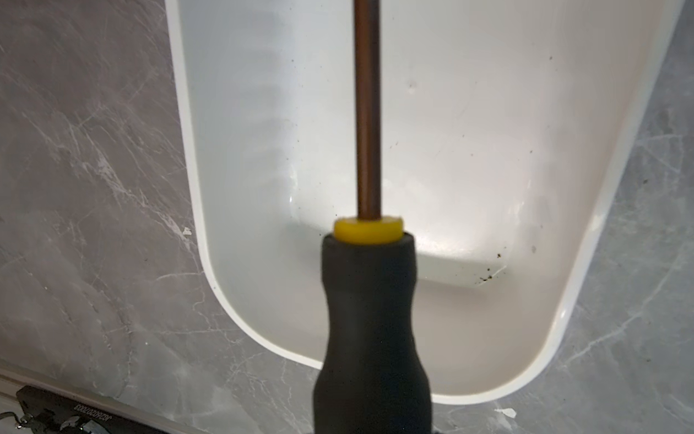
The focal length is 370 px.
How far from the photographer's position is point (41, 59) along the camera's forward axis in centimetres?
26.6

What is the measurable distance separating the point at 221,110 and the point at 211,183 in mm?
31

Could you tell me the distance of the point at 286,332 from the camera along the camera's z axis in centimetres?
19.9

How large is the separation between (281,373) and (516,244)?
0.656 feet

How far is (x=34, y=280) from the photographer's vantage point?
355 mm

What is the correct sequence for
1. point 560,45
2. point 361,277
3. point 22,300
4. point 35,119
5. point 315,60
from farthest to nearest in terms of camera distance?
1. point 22,300
2. point 35,119
3. point 315,60
4. point 560,45
5. point 361,277

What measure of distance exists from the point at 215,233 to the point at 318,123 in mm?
75

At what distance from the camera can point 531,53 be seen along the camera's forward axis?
0.162 metres

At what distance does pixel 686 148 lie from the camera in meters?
0.150

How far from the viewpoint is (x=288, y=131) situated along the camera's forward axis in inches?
8.35

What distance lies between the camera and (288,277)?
219 millimetres

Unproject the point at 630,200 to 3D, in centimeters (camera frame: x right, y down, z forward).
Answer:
(13.6, -0.8, 16.5)

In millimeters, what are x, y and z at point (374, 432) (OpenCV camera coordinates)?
(6, 39, 69)

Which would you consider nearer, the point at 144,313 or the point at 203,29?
the point at 203,29

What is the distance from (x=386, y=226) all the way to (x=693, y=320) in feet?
0.657

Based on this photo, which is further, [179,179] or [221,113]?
[179,179]

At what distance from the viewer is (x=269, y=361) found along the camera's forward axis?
289mm

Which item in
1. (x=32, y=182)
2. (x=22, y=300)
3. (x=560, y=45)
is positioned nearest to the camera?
(x=560, y=45)

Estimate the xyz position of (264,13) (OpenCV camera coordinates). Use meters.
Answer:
(-0.038, -0.090, 0.188)

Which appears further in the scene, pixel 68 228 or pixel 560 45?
pixel 68 228

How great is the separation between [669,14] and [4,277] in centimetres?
49.2

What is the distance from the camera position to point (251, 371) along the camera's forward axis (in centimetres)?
29.9

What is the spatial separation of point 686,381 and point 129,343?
0.409m
